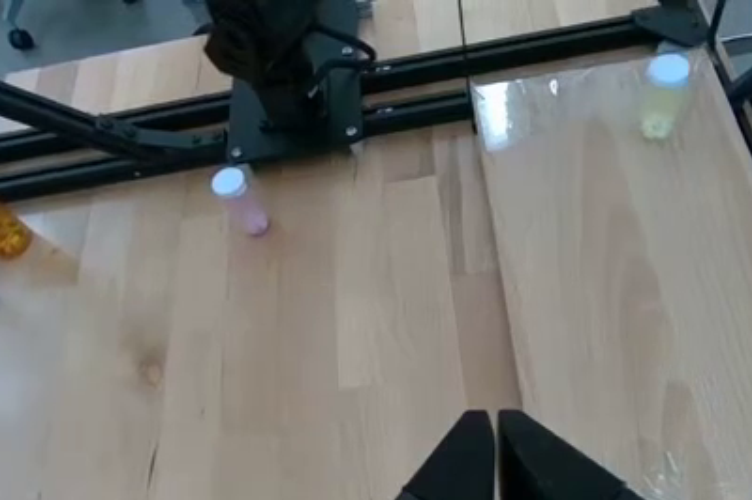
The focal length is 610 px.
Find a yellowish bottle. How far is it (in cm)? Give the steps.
Location: (666, 74)
Endpoints: (661, 137), (670, 53)
Apparent size = √((670 - 661)² + (137 - 53)²) = 84 px
Real size ≈ 6.2 cm
Depth = focal length × real size / apparent size = 610 × 6.2 / 84 = 45.0 cm
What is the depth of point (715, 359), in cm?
38.1
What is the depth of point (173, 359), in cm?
48.9
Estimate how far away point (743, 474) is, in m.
0.35
